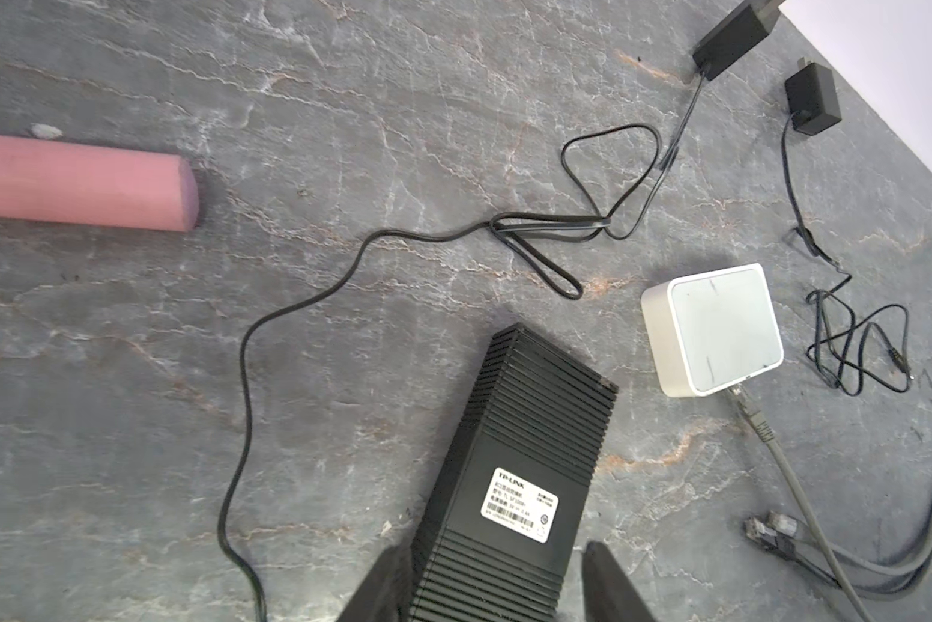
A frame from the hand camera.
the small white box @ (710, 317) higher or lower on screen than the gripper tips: higher
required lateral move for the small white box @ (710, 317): right
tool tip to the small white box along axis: 7 inches
